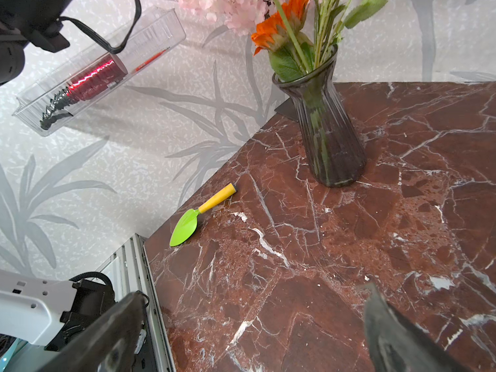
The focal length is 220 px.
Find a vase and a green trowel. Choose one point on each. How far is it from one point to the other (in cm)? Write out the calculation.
Vase: at (336, 159), depth ≈ 38.4 cm
Green trowel: at (186, 225), depth ≈ 54.8 cm
Offset in the image plane ≈ 33.6 cm
Depth offset = 54.8 - 38.4 = 16.4 cm
Straight-line distance = √(offset in the image plane² + depth offset²) = √(33.6² + 16.4²) = 37.4 cm
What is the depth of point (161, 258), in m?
0.54
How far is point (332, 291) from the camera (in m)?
0.31
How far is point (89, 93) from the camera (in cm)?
44.9
